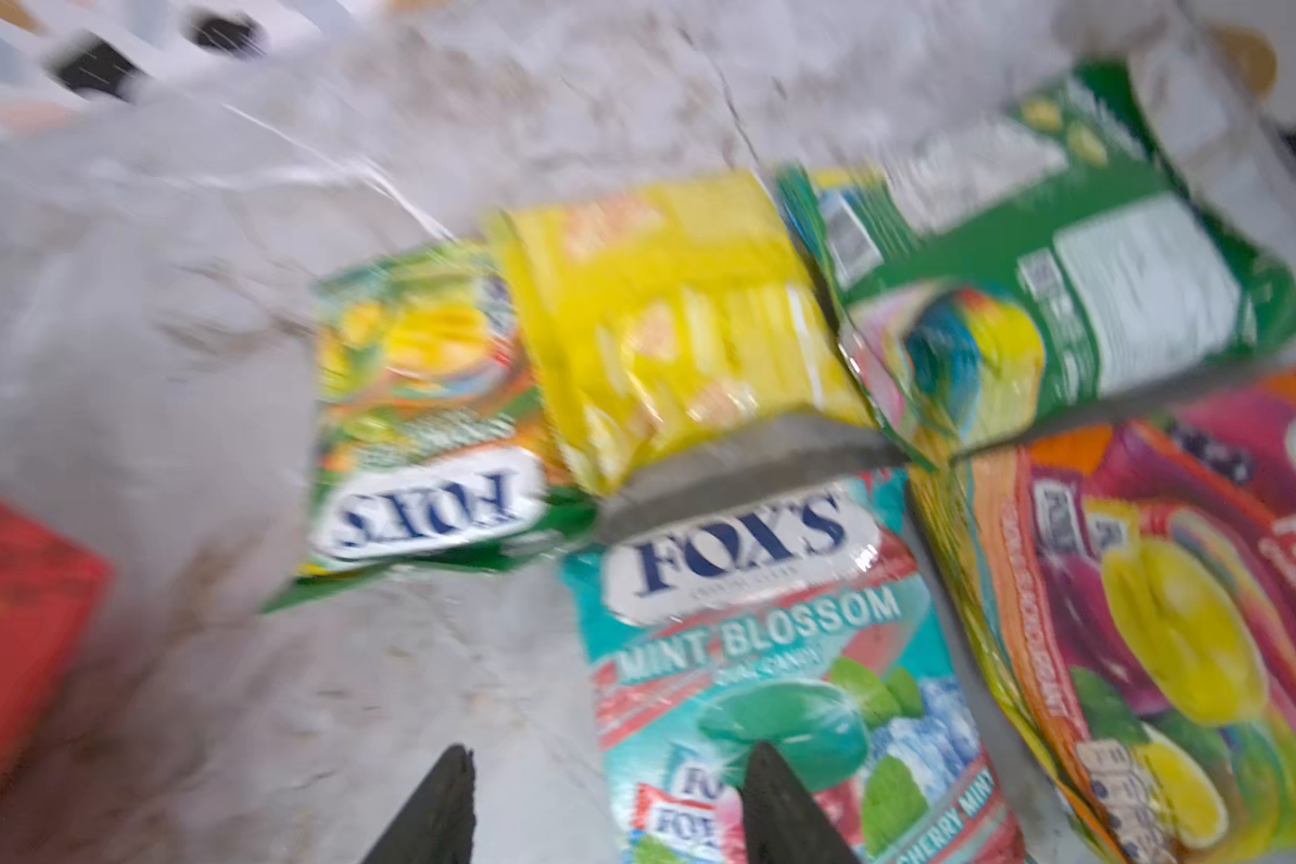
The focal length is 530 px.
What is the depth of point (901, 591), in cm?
18.3
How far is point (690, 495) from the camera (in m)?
0.23
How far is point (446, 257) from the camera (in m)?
0.25
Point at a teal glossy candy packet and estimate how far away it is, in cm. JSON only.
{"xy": [760, 626], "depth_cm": 18.1}
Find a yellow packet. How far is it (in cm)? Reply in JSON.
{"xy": [676, 333], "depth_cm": 19.5}
